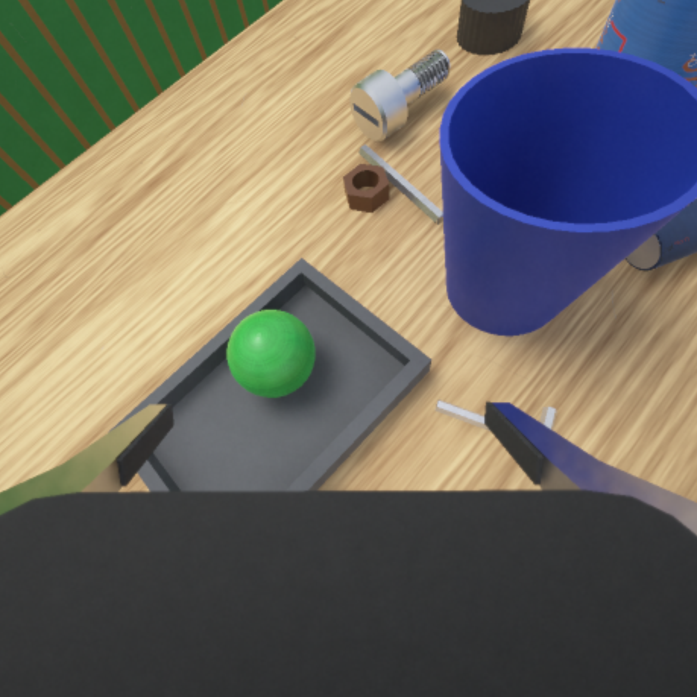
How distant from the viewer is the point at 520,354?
216 millimetres

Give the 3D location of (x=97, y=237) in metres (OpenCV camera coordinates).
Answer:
(-0.175, -0.077, 0.278)

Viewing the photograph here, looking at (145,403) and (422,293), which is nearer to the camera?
(145,403)

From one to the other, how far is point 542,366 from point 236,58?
0.34 metres

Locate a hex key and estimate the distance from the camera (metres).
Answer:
(477,418), 0.201 metres

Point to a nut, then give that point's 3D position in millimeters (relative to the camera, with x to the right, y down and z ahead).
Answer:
[362, 181], at (9, -107, 266)

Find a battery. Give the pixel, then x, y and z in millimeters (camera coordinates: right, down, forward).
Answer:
(694, 228), at (162, -57, 207)

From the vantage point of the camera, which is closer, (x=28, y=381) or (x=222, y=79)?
(x=28, y=381)

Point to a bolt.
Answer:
[391,94]

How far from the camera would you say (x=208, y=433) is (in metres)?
0.21

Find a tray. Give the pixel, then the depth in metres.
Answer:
(296, 424), 0.210 metres

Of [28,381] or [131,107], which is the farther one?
[131,107]

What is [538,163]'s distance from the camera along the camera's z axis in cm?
19.4

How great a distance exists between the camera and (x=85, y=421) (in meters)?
0.23

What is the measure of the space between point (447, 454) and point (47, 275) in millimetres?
278

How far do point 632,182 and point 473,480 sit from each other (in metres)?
0.14

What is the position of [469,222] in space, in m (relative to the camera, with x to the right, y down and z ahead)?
(0.042, -0.044, 0.148)

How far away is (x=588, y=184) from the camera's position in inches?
7.44

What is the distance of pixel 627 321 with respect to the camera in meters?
0.22

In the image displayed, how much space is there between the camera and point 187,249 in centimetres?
26.6

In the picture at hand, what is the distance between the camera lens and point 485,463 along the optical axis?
0.20 meters

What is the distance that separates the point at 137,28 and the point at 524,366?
1.820ft

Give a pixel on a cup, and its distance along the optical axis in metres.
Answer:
[565,169], 0.192 metres
